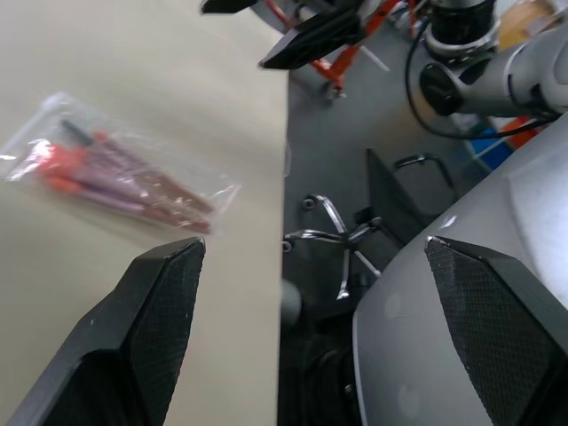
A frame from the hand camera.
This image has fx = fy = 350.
Please estimate how far the spot at column 170, row 271 lies from the spot at column 137, row 273. (in millimeters) 7 mm
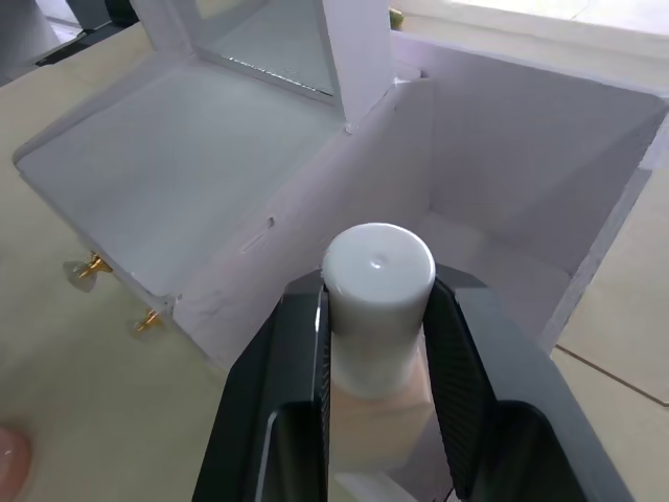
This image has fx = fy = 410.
Please estimate how far the spot at column 597, row 118 lies from the spot at column 248, row 224. (in millimeters) 160 mm
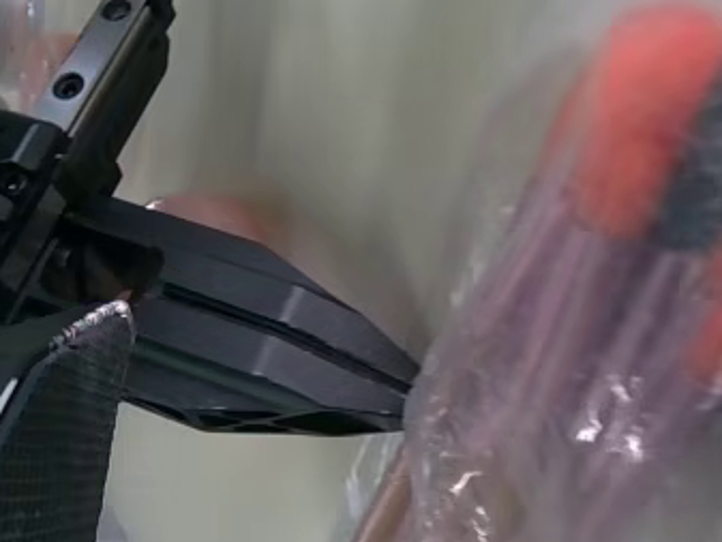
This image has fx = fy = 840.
Please estimate how far the spot at column 108, row 82 lies from the spot at column 609, row 185. (in millimeters) 95 mm
